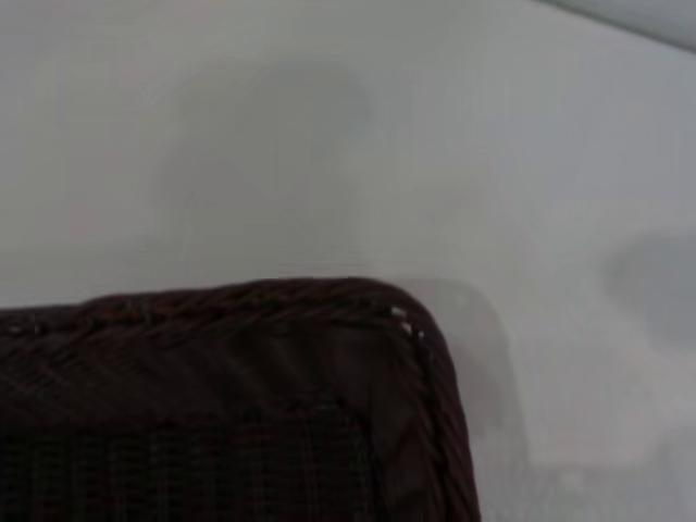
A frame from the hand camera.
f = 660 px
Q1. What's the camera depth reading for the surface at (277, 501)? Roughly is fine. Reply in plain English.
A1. The distance between the lens and the surface at (277, 501) is 309mm.

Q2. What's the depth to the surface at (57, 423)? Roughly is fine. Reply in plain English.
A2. The surface at (57, 423) is at a depth of 321mm.

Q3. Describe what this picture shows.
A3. The rounded corner of a dark brown woven object, likely a basket, sits on a pale surface with soft shadows.

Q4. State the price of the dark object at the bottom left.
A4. I can't tell its price from the photo.

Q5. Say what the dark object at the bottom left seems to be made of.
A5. Woven wicker or a similar material

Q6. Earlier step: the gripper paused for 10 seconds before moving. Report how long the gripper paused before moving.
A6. 10 seconds

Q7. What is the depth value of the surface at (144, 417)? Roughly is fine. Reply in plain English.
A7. The range from the camera to the surface at (144, 417) is 323mm.

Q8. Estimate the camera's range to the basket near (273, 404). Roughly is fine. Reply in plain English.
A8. Measured from the camera, the basket near (273, 404) is 322mm away.

